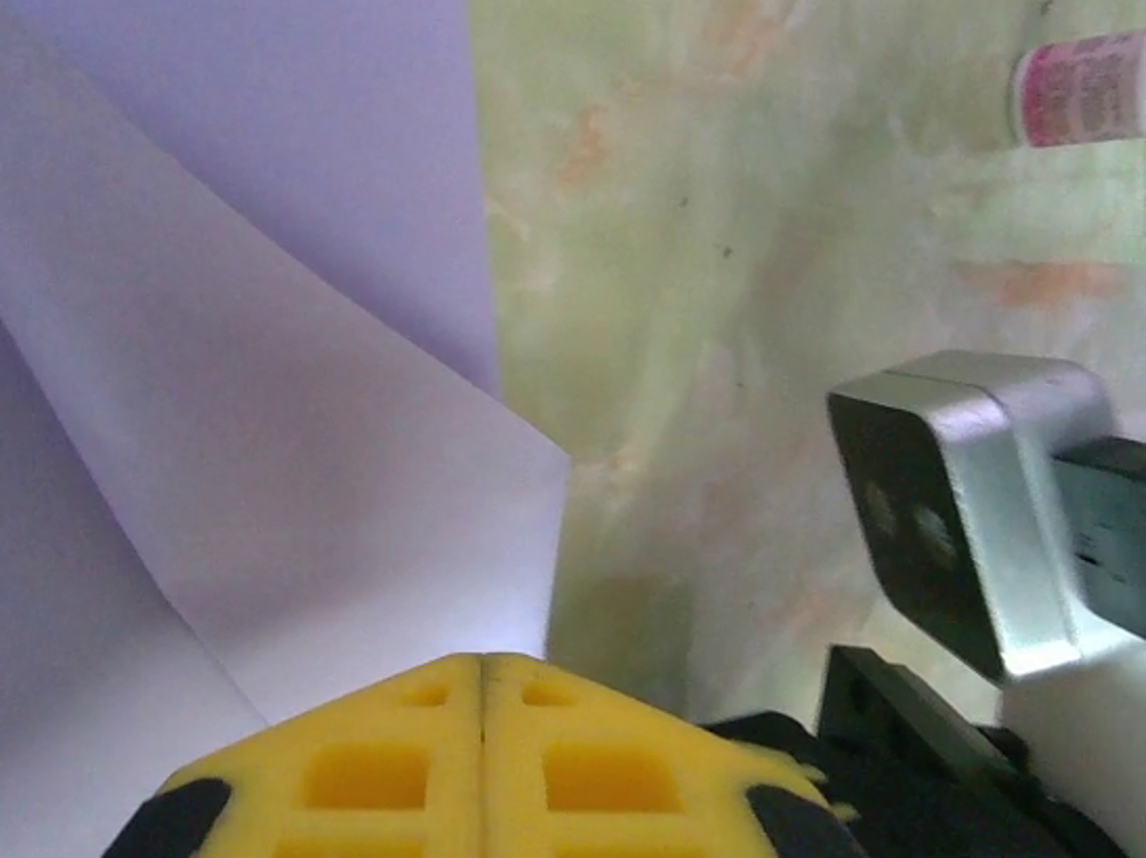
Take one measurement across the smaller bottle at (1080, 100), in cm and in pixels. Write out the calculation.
Real span ≈ 2.8 cm
Edge pixels: (1075, 42), (1084, 142)
Span in pixels = √((1084 - 1075)² + (142 - 42)²) = 100 px
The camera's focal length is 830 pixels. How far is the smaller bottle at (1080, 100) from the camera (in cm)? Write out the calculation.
Distance = focal length × real span / span in pixels = 830 × 2.8 / 100 = 23.2 cm
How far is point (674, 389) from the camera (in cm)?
15.8
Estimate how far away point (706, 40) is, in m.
0.15
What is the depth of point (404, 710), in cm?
7.7
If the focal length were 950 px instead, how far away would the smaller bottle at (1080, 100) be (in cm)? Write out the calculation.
Distance = focal length × real span / span in pixels = 950 × 2.8 / 100 = 26.6 cm
